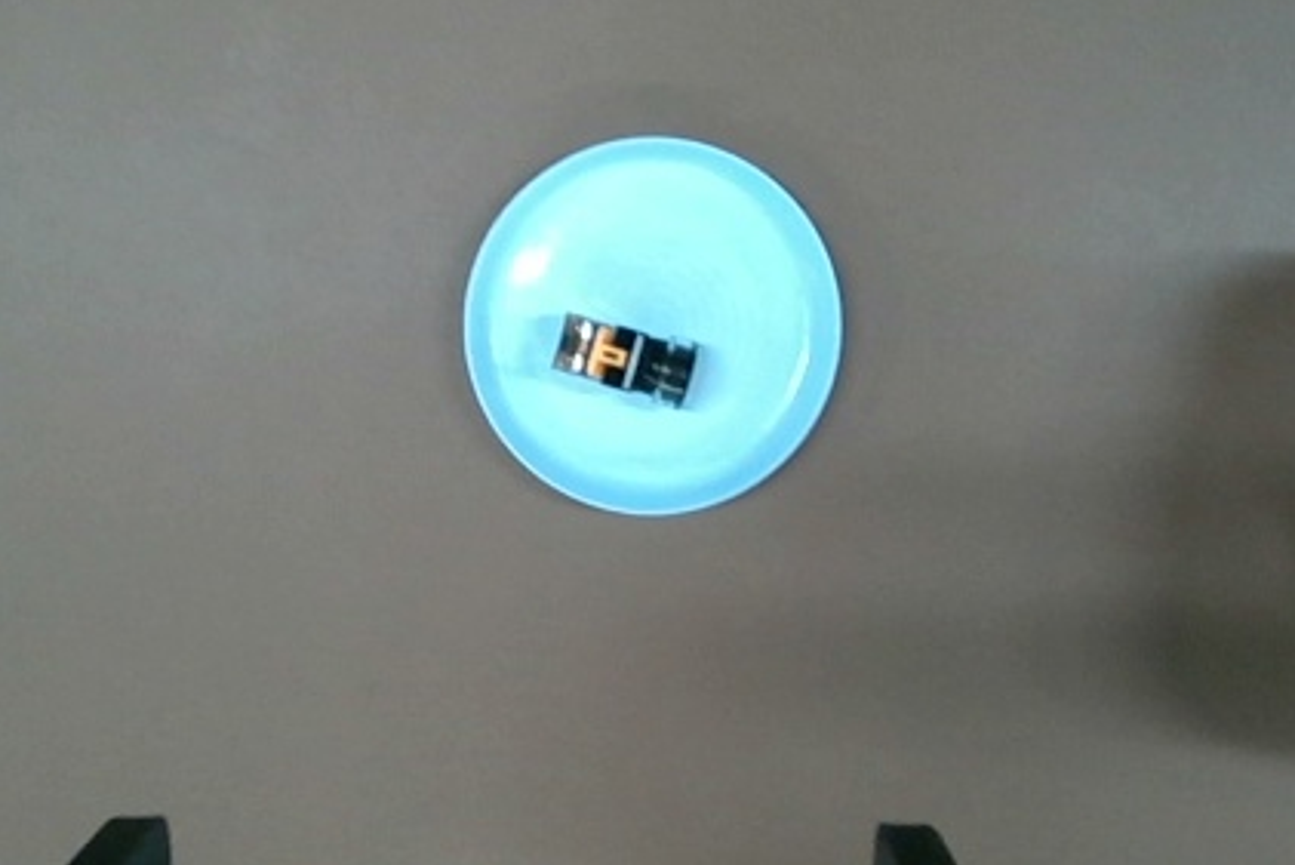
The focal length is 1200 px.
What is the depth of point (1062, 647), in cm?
61.6
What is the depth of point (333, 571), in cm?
62.3
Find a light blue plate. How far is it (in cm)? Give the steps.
Location: (665, 238)
Edge pixels: (466, 326), (841, 326)
Size in the image = 841 - 466 = 375 px
True size ≈ 18.6 cm
Distance = focal length · true size / size in the image = 1200 · 18.6 / 375 = 59.5 cm
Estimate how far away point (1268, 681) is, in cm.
61.4
